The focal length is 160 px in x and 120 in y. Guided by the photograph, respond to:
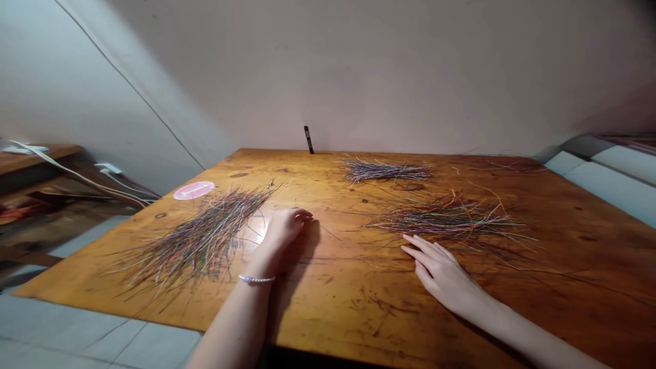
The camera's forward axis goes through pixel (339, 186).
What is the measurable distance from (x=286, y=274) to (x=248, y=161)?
0.554 metres

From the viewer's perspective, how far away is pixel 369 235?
343 millimetres

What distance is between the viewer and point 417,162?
585 millimetres

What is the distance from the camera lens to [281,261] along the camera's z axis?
301 mm

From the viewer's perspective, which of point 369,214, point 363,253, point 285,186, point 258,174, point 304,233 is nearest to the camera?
point 363,253

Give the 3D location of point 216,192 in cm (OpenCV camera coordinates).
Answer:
(-36.5, 2.2, 47.9)

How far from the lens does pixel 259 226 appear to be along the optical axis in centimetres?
37.2

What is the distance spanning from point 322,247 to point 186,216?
1.190ft

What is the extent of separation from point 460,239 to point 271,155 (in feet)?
2.321

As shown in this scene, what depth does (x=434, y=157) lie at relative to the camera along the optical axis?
0.622 meters

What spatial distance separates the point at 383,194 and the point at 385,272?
0.793ft

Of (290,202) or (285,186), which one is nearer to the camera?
(290,202)

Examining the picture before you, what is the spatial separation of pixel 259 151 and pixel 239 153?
84 mm

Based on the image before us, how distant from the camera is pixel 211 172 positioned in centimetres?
58.4

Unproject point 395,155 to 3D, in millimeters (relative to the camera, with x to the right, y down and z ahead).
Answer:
(221, -166, 648)

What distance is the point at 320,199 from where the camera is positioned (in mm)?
443

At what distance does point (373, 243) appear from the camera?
1.080ft

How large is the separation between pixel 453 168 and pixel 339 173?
0.389 meters

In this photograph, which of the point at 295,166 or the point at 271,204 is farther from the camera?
the point at 295,166

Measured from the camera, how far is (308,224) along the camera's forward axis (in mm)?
374

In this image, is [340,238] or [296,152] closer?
[340,238]

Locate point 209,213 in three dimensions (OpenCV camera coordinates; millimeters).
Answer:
(-323, 87, 400)

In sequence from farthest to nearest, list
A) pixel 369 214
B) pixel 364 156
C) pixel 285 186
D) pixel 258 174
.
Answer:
pixel 364 156 > pixel 258 174 > pixel 285 186 > pixel 369 214
